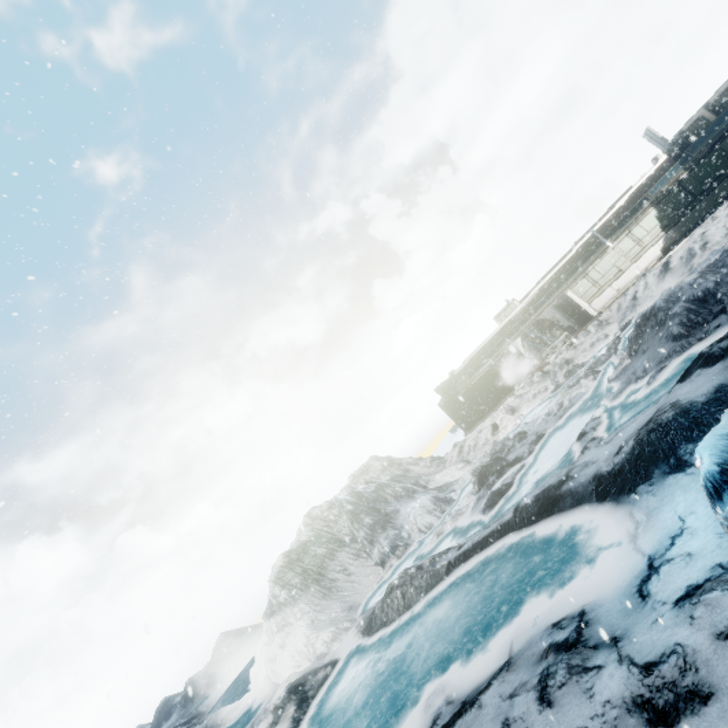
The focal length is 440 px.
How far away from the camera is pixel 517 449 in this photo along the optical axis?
2310 centimetres

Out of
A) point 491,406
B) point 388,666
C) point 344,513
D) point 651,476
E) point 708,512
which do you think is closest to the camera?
point 708,512

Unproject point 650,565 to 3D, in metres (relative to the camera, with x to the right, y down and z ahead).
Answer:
(5.30, 3.77, 8.36)

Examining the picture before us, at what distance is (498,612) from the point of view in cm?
1214

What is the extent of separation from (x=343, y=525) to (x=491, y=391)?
658 inches

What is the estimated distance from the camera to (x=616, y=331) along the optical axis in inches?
1133

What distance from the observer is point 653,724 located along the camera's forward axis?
5.54m

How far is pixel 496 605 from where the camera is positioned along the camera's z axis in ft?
41.2

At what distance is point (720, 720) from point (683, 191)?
109 feet

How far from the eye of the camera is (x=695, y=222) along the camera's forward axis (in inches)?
1177

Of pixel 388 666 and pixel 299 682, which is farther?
pixel 299 682

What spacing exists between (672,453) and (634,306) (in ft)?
69.0

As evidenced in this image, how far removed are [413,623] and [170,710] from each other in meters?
68.6

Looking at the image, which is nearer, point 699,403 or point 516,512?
point 699,403

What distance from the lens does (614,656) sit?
22.5 ft

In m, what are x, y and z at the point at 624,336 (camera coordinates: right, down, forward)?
(15.13, -1.50, 26.80)

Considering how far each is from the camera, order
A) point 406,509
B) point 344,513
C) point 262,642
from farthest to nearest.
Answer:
point 344,513 > point 406,509 > point 262,642

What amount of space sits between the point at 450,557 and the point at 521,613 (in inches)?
277

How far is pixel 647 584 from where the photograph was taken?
310 inches

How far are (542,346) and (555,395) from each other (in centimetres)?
1462

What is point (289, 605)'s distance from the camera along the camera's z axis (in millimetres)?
25218

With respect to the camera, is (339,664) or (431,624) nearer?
(431,624)

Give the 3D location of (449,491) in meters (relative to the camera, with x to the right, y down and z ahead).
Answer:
(5.59, 8.57, 29.27)
